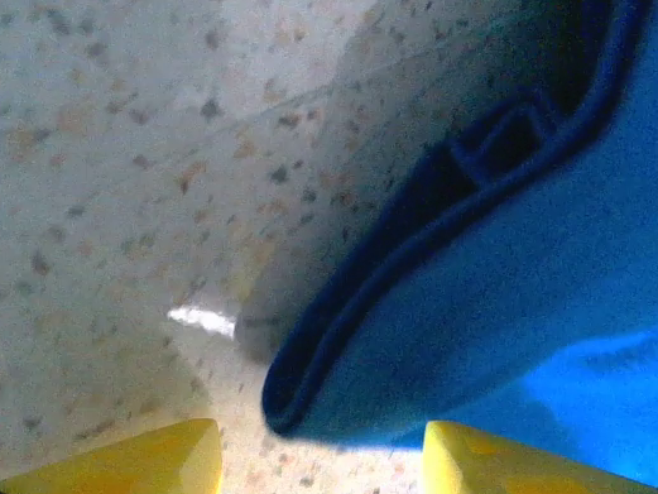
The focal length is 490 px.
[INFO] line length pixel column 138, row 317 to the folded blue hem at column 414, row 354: 4.7 cm.
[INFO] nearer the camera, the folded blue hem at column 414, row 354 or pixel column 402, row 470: The folded blue hem at column 414, row 354.
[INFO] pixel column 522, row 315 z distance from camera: 8.6 cm.
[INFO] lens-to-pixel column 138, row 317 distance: 7.6 cm.
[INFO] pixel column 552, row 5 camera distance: 7.9 cm.
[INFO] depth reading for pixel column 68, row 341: 7.4 cm.
